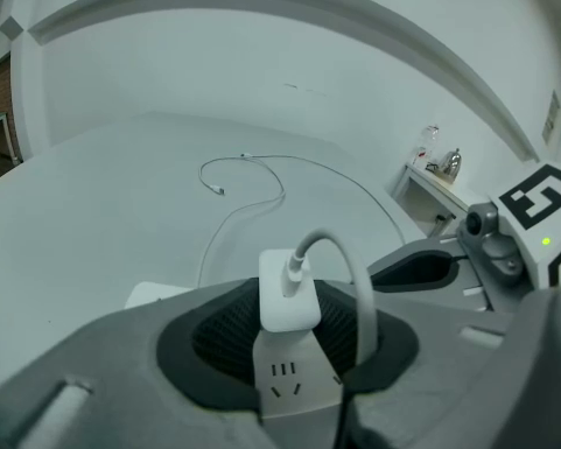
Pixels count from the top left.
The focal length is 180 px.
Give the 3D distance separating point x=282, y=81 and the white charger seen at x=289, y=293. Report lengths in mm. 984
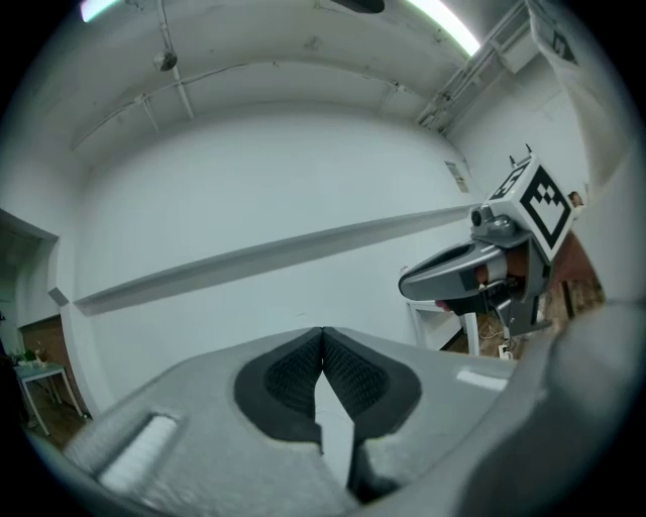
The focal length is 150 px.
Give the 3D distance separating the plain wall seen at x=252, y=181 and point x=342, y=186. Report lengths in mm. 684
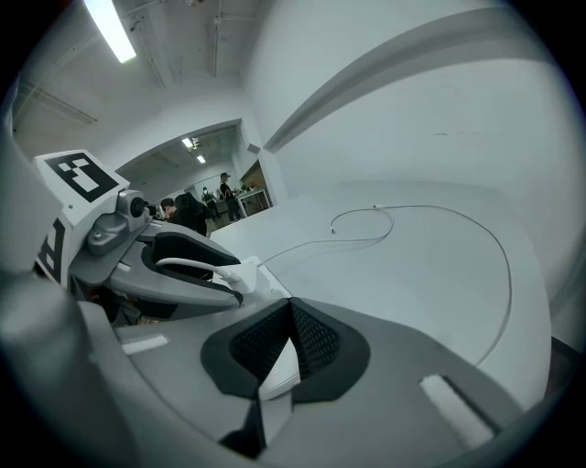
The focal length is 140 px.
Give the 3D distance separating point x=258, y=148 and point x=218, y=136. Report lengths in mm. 2993
